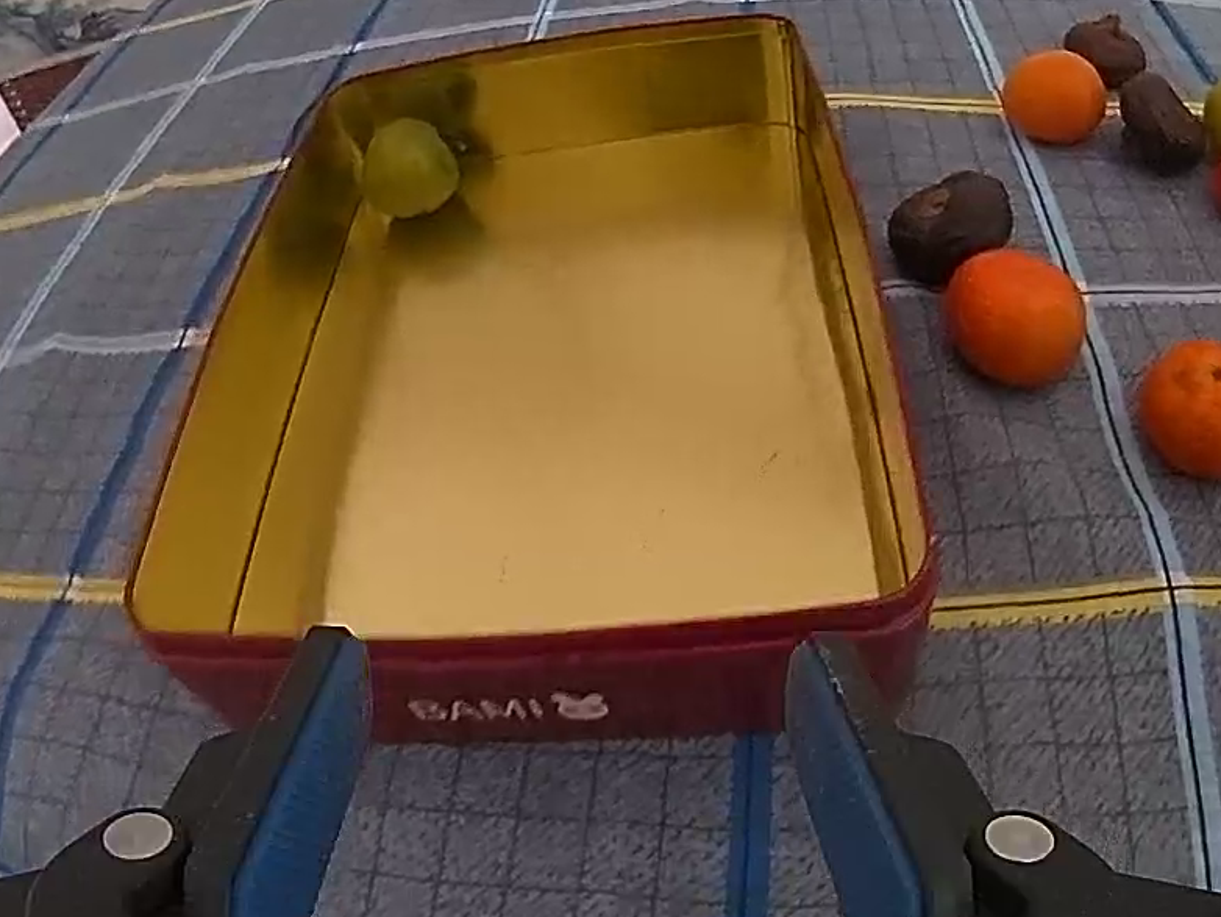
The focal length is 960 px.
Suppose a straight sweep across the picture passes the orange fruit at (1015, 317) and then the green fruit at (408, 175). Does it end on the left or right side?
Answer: Left
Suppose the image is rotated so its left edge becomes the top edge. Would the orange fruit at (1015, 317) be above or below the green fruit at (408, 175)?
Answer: Below
